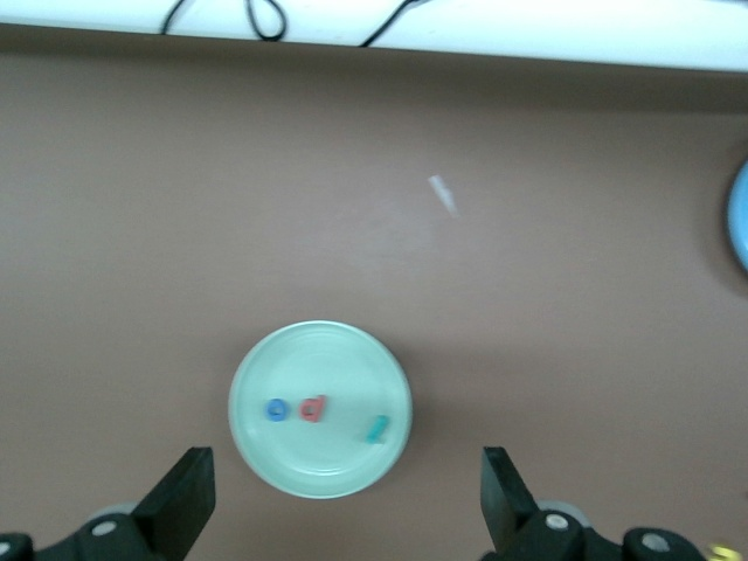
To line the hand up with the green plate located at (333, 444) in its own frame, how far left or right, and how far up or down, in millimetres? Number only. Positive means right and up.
[-41, -151]
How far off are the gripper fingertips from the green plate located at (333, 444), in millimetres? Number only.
378
